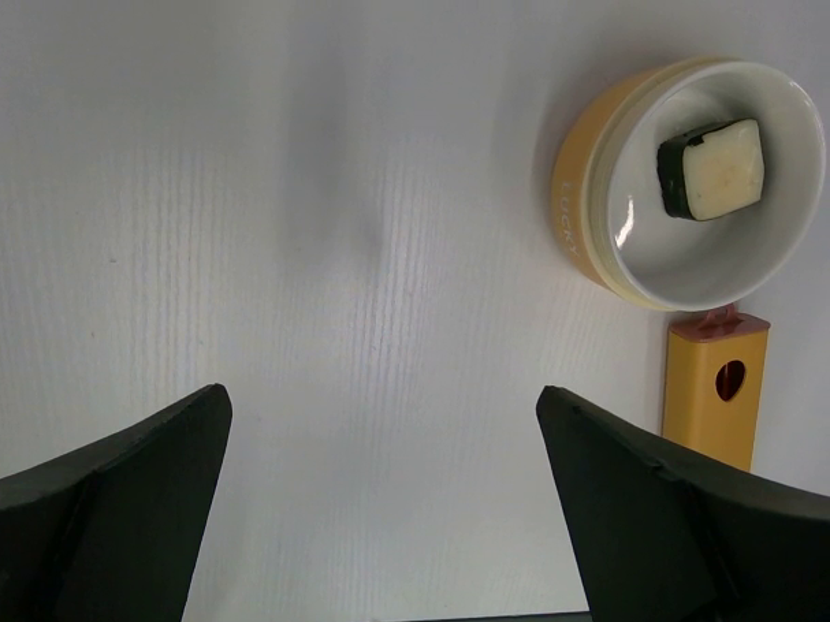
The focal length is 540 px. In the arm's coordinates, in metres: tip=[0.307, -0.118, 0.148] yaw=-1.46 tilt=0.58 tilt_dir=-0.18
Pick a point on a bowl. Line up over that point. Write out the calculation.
Bowl: pixel (661, 260)
Spot straight below the gripper: (341, 289)
Offset right in the picture ≈ 0.180 m
Offset up in the picture ≈ 0.013 m
Picture right, in the arm's axes = (cos(yaw), sin(yaw)) = (cos(-1.46), sin(-1.46)) = (0.111, -0.994)
Picture up, in the arm's axes = (-sin(yaw), cos(yaw)) = (0.994, 0.111)
Move = offset right × picture right + offset up × picture up = 0.180 × (0.111, -0.994) + 0.013 × (0.994, 0.111) = (0.033, -0.177) m
New position = tip + move = (0.307, -0.118) + (0.033, -0.177) = (0.340, -0.295) m
Length of the move = √(0.033² + (-0.177)²) = 0.180 m
Lined up already (within 0.02 m)? 0.180 ≥ 0.02, so no
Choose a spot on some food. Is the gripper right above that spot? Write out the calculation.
Food: pixel (710, 167)
Spot straight below the gripper: (341, 289)
Offset right in the picture ≈ 0.174 m
Offset up in the picture ≈ 0.064 m
Picture right, in the arm's axes = (cos(yaw), sin(yaw)) = (cos(-1.46), sin(-1.46)) = (0.111, -0.994)
Picture up, in the arm's axes = (-sin(yaw), cos(yaw)) = (0.994, 0.111)
Move = offset right × picture right + offset up × picture up = 0.174 × (0.111, -0.994) + 0.064 × (0.994, 0.111) = (0.083, -0.166) m
New position = tip + move = (0.307, -0.118) + (0.083, -0.166) = (0.390, -0.284) m
Length of the move = √(0.083² + (-0.166)²) = 0.186 m
Lined up (within 0.02 m)? 0.186 ≥ 0.02, so no
